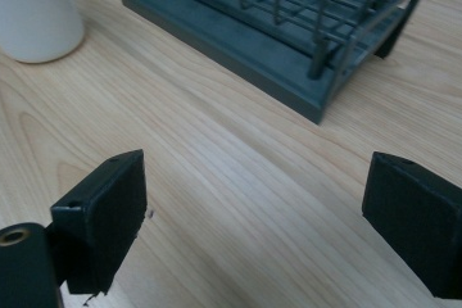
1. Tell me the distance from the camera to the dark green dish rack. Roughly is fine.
0.19 m
